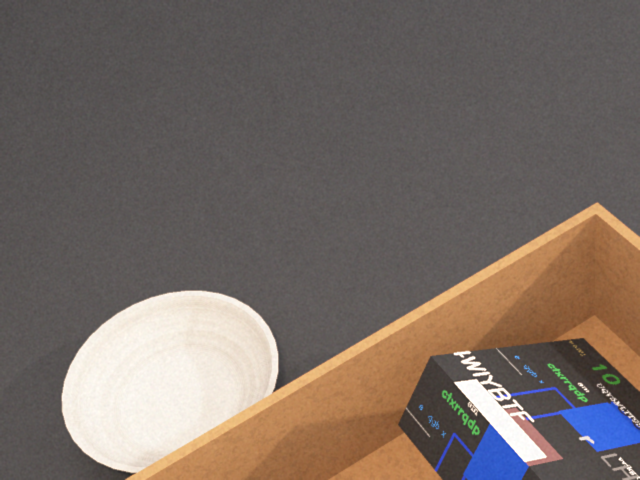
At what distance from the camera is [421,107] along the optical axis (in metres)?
0.680

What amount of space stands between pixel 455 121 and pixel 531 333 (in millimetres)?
181

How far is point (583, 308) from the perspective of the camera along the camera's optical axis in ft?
1.769

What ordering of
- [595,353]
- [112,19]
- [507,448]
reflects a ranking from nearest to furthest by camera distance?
[507,448] < [595,353] < [112,19]

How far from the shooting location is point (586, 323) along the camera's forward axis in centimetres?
54.6

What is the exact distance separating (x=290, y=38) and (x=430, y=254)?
223 mm

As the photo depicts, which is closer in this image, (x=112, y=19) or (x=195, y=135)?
(x=195, y=135)

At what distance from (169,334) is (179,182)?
0.125 meters

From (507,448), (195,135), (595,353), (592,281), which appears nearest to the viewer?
(507,448)

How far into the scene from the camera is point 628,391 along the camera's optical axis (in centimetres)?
47.6

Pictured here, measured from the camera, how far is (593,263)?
0.520 m

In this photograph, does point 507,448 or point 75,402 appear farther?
point 75,402

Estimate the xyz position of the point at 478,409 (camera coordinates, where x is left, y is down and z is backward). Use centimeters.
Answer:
(-6.0, 6.5, -42.7)

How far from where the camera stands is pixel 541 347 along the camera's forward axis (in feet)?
1.584

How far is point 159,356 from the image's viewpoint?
1.887 ft

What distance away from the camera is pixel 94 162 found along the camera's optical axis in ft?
2.288

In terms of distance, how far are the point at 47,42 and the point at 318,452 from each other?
1.406ft

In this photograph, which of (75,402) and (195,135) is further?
(195,135)

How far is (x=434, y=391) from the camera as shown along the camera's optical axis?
1.465 ft

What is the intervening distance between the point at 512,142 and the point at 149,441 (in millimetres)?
268

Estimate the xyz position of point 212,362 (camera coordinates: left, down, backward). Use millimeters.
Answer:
(55, 62, -568)

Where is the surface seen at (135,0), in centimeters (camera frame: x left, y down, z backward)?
(13.4, -17.4, -81.4)

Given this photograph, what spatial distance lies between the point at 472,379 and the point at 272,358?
0.126 meters
